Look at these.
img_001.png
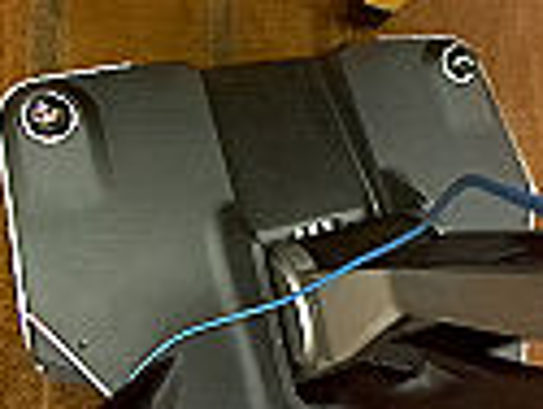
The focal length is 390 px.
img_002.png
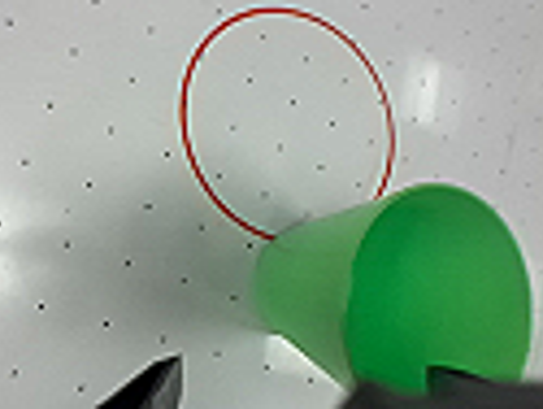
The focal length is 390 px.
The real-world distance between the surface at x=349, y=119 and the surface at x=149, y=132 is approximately 11 centimeters.
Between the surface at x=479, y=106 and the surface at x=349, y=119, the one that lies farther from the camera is the surface at x=479, y=106.
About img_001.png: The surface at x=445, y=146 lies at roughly 55 centimeters from the camera.
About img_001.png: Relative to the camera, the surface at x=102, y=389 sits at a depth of 35 centimeters.
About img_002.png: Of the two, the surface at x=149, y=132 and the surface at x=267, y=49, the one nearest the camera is the surface at x=149, y=132.
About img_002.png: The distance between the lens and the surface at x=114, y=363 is 16 centimeters.
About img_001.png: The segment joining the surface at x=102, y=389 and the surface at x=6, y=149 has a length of 25 centimeters.
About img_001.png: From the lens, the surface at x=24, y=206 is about 37 centimeters away.
